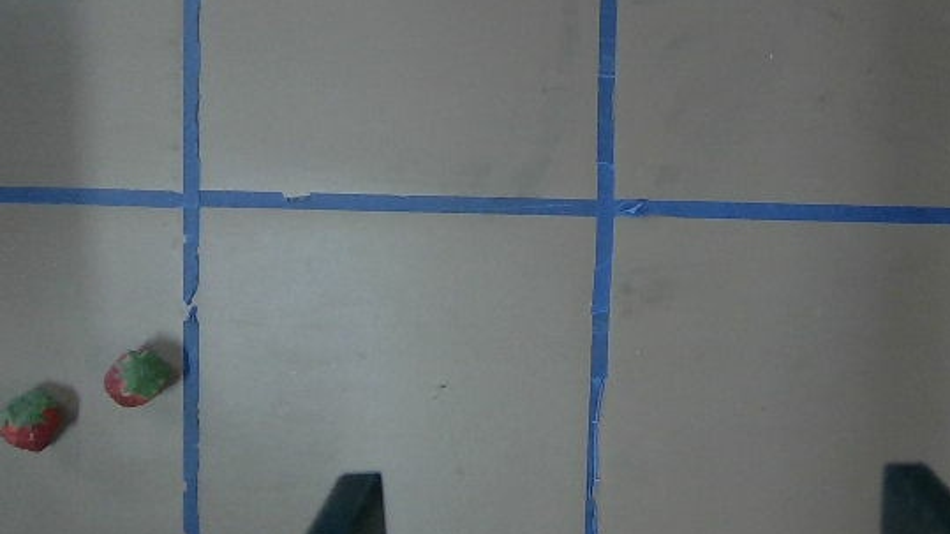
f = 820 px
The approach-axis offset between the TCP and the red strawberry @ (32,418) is 29 centimetres.
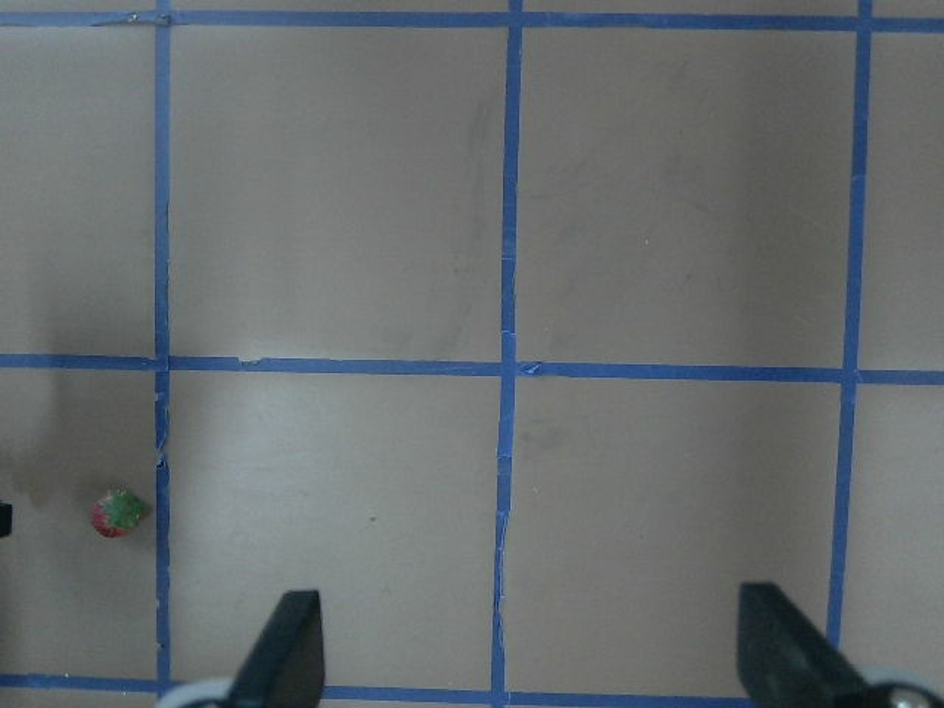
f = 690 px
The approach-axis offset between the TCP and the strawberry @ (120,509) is 29 centimetres.
